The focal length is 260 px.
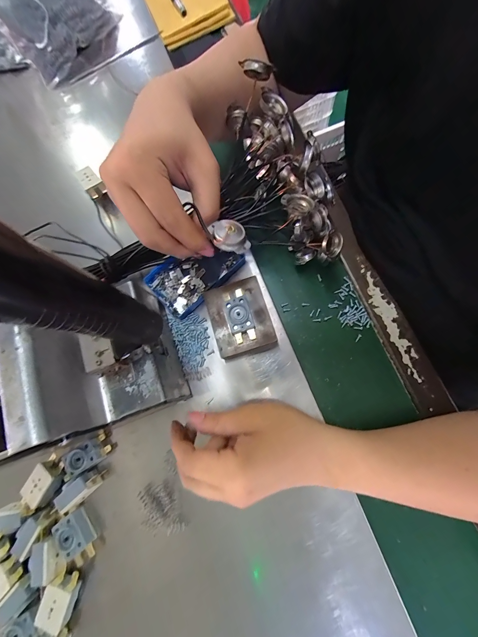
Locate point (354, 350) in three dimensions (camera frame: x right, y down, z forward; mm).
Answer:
(139, 38, 311)

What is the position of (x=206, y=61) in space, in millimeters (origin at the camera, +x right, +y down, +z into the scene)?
(-36, -282, 285)

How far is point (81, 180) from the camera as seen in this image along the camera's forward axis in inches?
13.78

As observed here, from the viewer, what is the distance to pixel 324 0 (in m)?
0.230

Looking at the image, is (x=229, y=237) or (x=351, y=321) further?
(x=351, y=321)

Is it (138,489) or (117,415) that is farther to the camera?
(138,489)

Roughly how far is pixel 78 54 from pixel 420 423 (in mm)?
767

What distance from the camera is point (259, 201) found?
297 millimetres

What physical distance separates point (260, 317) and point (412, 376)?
18.9 centimetres

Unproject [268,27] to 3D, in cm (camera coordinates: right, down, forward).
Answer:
(3.1, -30.3, 27.1)

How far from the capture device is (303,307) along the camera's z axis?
0.328 meters

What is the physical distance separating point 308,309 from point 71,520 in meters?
0.353

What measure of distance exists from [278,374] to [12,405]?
0.228 m

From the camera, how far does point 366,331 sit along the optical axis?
12.33 inches

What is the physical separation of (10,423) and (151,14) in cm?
75.1

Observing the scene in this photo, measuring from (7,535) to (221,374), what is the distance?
28.5 cm

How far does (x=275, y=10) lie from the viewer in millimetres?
264

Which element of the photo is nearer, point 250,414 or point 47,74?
point 250,414

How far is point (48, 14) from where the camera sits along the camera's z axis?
1.378 ft

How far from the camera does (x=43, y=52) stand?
43.8 cm

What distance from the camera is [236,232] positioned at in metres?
0.192

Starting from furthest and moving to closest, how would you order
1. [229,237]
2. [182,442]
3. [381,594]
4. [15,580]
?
[15,580] → [381,594] → [182,442] → [229,237]

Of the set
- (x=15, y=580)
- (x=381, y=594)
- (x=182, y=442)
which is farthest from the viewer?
(x=15, y=580)
